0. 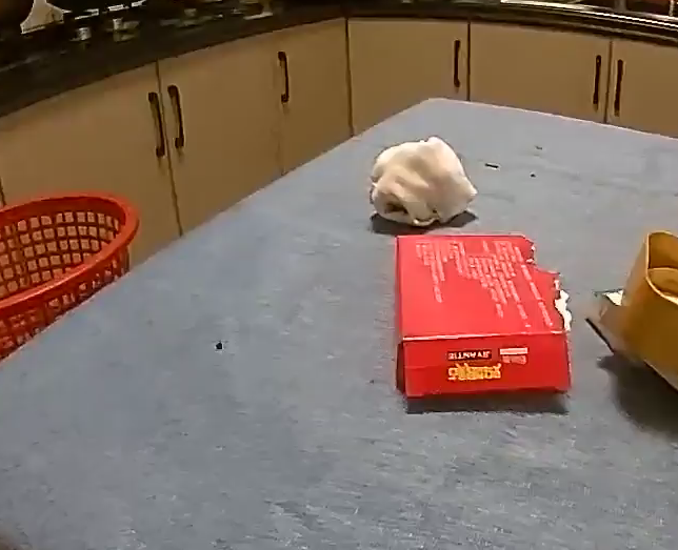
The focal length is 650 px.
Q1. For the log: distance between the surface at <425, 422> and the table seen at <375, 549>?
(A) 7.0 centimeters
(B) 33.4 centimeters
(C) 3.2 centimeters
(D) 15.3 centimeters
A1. A

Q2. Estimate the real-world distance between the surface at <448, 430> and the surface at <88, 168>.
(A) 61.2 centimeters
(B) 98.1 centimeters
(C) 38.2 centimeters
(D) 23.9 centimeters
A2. B

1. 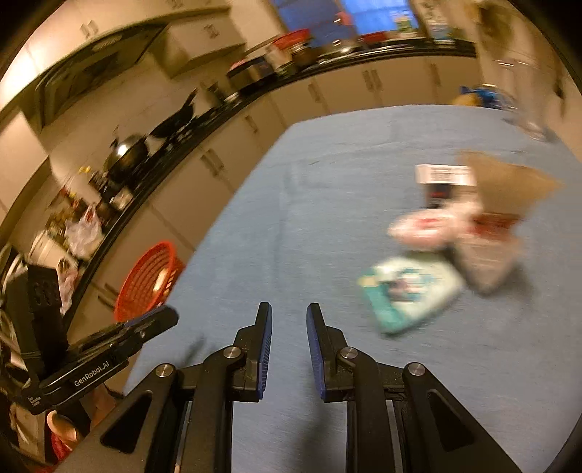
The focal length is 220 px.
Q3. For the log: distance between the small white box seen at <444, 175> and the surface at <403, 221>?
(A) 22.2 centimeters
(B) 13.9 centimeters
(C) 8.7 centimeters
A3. C

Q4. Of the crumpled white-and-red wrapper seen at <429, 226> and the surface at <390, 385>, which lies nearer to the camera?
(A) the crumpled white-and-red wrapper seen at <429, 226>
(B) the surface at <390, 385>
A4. B

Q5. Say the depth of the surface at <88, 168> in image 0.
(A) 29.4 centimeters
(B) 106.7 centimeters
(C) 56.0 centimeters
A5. B

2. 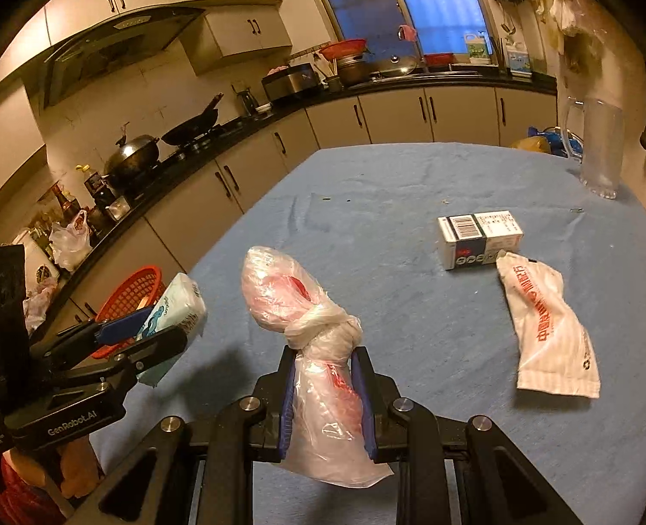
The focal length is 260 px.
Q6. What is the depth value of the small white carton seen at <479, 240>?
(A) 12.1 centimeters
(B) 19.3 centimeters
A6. B

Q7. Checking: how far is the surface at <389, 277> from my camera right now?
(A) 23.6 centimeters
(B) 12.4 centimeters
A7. A

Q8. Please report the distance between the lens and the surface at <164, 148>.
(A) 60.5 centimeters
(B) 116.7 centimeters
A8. B

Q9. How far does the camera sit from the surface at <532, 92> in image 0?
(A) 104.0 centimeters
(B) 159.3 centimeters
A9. B

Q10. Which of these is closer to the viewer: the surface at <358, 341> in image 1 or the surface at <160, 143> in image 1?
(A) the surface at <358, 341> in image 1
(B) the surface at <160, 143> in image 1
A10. A

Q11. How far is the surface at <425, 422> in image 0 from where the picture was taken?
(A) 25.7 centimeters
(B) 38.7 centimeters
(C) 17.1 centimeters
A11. A

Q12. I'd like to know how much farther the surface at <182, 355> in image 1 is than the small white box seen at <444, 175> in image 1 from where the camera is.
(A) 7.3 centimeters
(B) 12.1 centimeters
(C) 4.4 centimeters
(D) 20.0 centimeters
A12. C

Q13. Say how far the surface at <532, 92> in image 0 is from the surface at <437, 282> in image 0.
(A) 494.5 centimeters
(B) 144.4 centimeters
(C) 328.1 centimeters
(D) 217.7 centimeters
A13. B

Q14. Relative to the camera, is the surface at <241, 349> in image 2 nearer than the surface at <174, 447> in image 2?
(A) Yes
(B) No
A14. B

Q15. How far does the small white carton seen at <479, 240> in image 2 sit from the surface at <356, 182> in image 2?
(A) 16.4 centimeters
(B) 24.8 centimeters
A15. B

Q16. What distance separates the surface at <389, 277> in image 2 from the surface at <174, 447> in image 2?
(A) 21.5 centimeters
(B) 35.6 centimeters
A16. A

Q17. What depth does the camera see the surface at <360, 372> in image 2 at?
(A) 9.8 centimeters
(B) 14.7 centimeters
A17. A

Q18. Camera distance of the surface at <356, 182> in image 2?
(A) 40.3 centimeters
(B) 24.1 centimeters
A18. A

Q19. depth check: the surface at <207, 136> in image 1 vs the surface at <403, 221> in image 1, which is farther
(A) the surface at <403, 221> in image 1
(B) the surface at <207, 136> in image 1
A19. B

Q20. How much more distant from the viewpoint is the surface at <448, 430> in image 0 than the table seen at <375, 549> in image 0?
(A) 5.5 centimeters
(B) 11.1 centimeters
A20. A

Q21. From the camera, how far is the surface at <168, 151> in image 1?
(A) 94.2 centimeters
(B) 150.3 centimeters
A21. A

